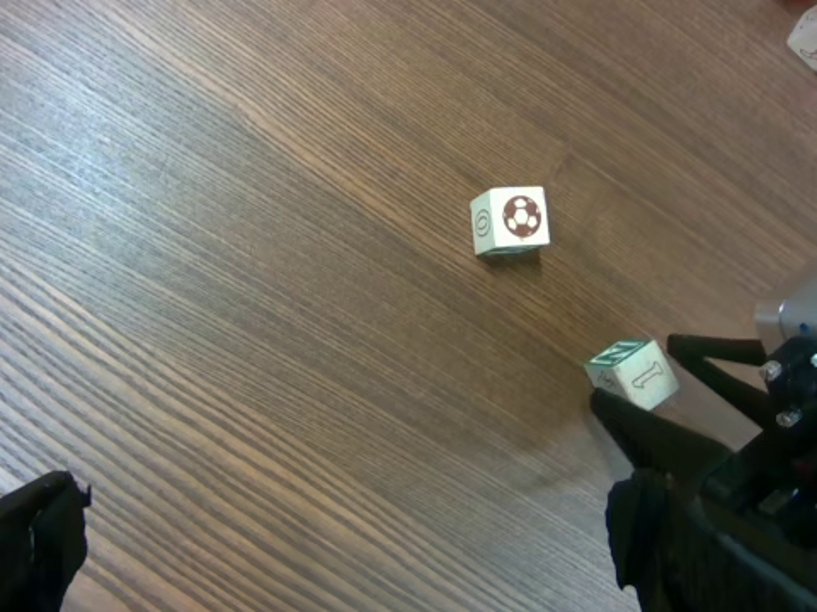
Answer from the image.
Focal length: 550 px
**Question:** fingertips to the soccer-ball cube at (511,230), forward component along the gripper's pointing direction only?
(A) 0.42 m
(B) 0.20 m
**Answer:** (B)

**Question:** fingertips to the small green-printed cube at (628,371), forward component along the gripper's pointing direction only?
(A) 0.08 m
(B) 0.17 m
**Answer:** (B)

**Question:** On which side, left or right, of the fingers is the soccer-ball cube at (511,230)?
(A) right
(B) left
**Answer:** (A)

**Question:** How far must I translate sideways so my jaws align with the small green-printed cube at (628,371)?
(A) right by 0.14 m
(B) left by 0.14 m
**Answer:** (A)

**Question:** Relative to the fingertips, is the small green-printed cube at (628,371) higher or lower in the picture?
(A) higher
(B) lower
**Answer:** (A)

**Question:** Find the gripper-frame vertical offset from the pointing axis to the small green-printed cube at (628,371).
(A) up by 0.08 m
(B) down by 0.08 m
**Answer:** (B)

